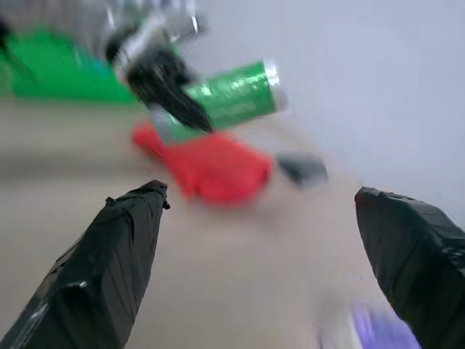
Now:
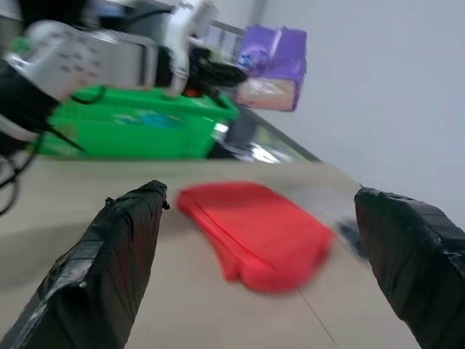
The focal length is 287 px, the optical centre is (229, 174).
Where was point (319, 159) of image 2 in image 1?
hidden
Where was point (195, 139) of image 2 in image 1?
hidden
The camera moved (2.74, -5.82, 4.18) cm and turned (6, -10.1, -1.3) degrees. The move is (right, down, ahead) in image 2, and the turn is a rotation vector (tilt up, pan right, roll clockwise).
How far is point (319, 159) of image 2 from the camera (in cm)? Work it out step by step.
Match in image 1: hidden, so can't triangulate
Depth by eye ≈ 86.3 cm
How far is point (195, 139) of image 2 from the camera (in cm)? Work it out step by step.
Match in image 1: hidden, so can't triangulate
Depth by eye ≈ 59.8 cm
